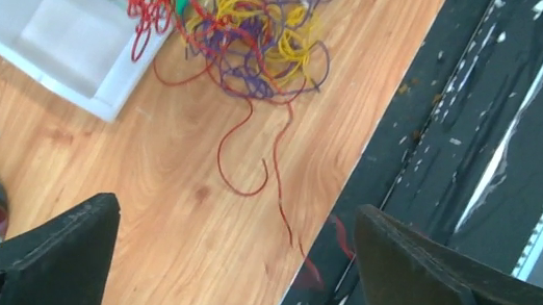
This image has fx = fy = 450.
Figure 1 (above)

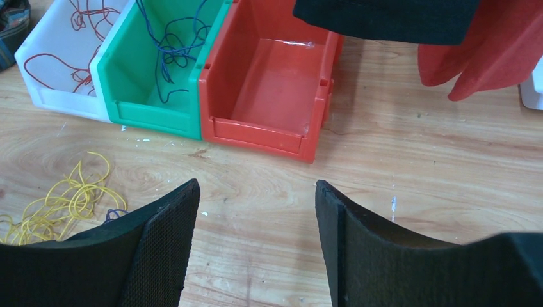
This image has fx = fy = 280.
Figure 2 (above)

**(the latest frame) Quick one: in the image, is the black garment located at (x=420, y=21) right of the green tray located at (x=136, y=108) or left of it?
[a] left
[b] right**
[b] right

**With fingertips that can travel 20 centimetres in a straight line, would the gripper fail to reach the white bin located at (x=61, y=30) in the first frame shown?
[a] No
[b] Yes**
[b] Yes

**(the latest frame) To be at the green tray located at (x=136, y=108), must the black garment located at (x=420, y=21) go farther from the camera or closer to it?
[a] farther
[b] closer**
[a] farther

